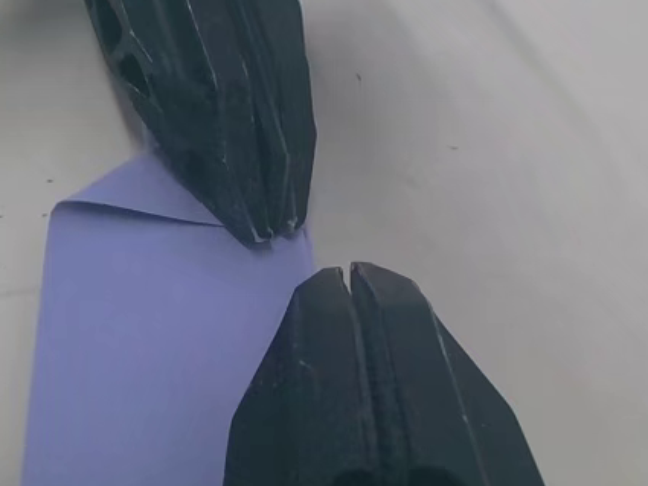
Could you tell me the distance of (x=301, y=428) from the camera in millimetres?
61

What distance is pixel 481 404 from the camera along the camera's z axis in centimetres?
6.7

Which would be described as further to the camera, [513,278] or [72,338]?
[513,278]

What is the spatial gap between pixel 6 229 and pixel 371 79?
9.2cm

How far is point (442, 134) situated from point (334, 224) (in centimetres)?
4.3

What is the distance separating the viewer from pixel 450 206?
0.136 metres

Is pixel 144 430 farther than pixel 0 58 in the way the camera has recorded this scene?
No

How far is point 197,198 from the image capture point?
11.2 centimetres

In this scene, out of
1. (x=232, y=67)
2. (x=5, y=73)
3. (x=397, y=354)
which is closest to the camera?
(x=397, y=354)

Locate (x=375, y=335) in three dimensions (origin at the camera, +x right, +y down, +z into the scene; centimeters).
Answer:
(0.6, 1.1, 7.2)

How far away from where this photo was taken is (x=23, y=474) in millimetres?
85

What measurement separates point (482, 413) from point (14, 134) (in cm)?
10.4

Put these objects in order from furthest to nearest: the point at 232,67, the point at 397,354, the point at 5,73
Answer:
the point at 5,73, the point at 232,67, the point at 397,354

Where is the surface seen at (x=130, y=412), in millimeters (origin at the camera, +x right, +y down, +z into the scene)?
(-30, 26, 91)

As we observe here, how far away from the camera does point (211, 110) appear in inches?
3.74

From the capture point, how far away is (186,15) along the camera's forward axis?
0.090 m

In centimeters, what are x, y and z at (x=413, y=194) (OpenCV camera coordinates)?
(2.0, -1.1, 13.4)

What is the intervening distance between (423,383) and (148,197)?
6.6 centimetres

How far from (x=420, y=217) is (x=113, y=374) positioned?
7.1 cm

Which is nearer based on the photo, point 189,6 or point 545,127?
point 189,6

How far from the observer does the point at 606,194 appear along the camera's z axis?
151mm

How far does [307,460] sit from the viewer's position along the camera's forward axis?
2.27 inches

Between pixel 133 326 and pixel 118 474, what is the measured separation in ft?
0.076
